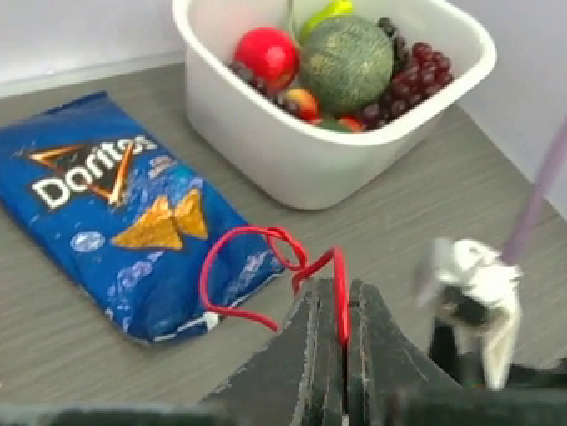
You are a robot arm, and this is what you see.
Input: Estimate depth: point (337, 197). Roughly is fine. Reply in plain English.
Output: Roughly 72 cm.
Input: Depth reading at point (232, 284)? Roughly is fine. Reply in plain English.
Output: It's 63 cm away.
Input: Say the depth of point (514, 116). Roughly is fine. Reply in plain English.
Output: Approximately 90 cm.
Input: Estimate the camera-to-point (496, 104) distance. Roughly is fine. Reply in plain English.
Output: Estimated at 93 cm.
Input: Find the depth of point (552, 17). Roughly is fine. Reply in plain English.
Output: Roughly 81 cm from the viewpoint.
